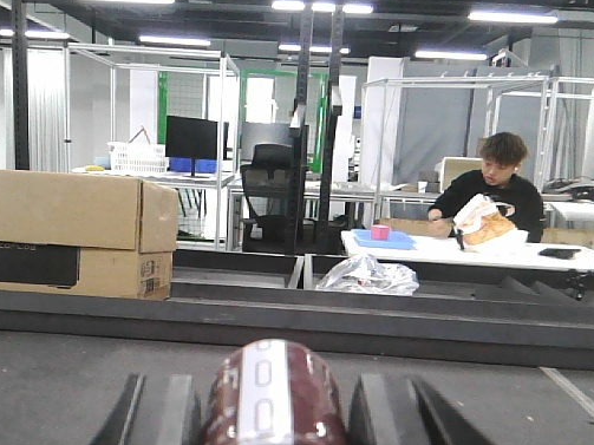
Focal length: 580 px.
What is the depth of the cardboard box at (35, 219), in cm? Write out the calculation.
Real span ~ 21.1 cm
Opposite edges: (32, 290), (38, 172)
Apparent span = sqrt((38 - 32)**2 + (290 - 172)**2) = 118 px
Depth = focal length * real span / apparent span = 580 * 21.1 / 118 = 103.7 cm
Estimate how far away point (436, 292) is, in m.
1.727
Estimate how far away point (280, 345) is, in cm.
12.0
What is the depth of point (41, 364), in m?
0.911
